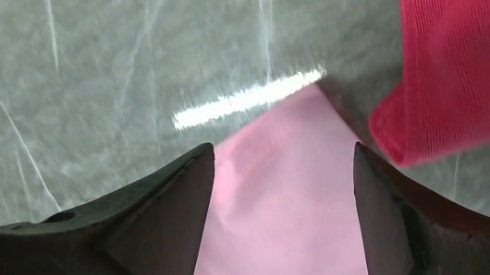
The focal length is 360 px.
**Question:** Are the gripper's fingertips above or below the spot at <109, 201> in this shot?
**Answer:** above

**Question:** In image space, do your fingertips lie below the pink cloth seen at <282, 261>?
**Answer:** no

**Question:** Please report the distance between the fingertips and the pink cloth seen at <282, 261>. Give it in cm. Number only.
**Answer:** 9.6

